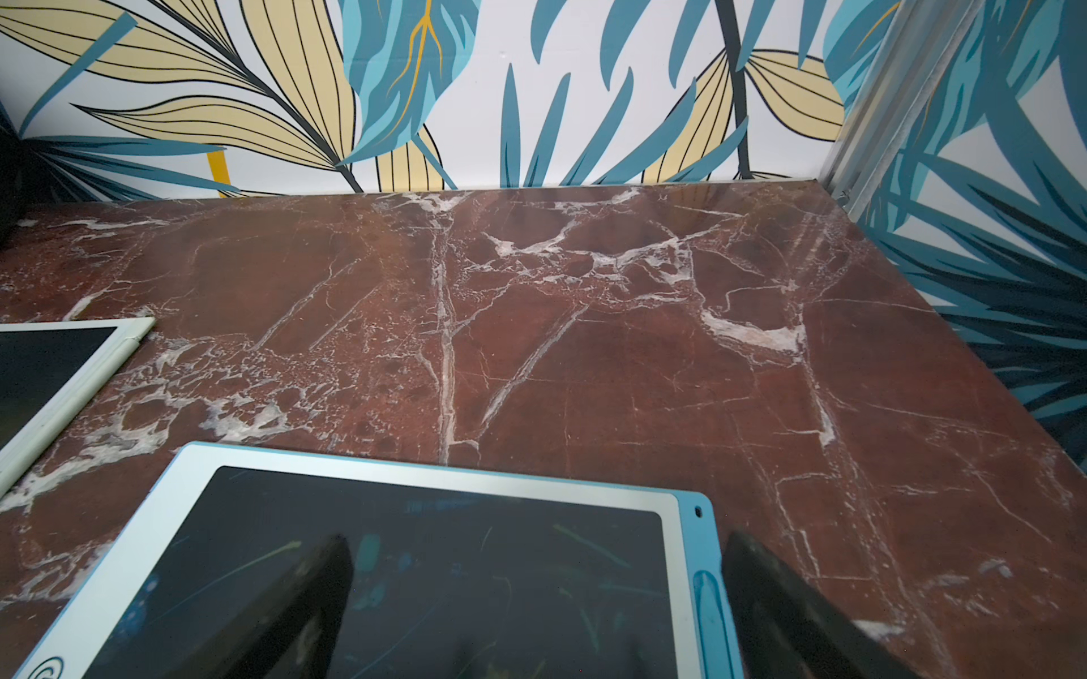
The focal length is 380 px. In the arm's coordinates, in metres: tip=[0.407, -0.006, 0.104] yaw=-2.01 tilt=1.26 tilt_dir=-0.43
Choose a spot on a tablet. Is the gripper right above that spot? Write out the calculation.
Tablet: pixel (545, 583)
Where the gripper would land: (543, 629)
Error right in the image ~ 0.000 m
Error up in the image ~ 0.016 m
Image right, in the arm's axes = (cos(yaw), sin(yaw)) = (cos(-2.01), sin(-2.01)) = (-0.425, -0.905)
Image up, in the arm's axes = (-sin(yaw), cos(yaw)) = (0.905, -0.425)
Move = error right * image right + error up * image up = 0.000 * (-0.425, -0.905) + 0.016 * (0.905, -0.425) = (0.014, -0.007) m
Target = tip + move = (0.407, -0.006) + (0.014, -0.007) = (0.421, -0.013) m
Distance to move = sqrt(0.014**2 + (-0.007)**2) = 0.016 m
Lined up (within 0.02 m)? 0.016 < 0.02, so yes
